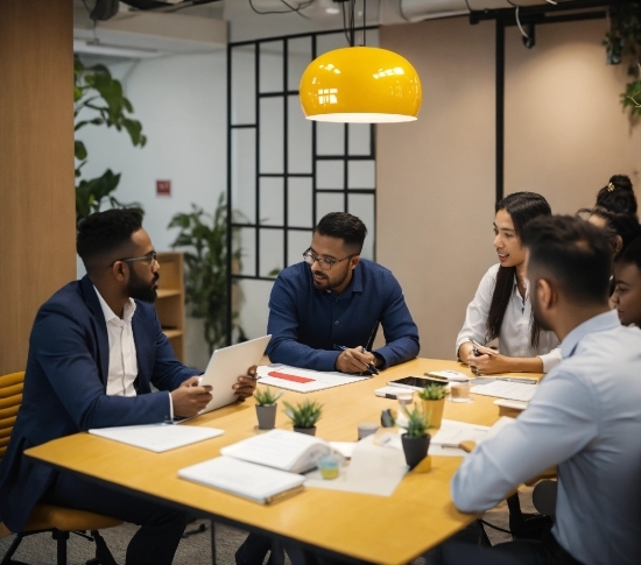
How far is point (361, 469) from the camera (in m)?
2.299
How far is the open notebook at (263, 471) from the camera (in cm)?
228.3
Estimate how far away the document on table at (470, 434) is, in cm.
259.2
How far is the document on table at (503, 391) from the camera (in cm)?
323.4
